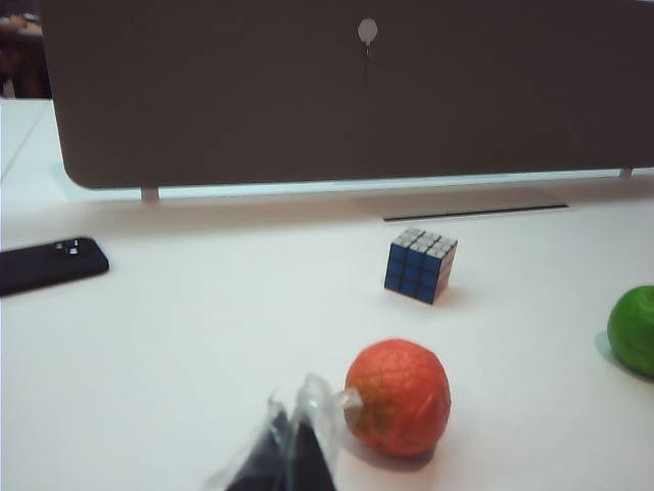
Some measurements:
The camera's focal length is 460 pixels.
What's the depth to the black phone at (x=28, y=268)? 46.5 cm
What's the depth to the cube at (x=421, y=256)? 48.1 cm
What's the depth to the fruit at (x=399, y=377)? 29.0 cm
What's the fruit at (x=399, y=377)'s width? 5.8 cm
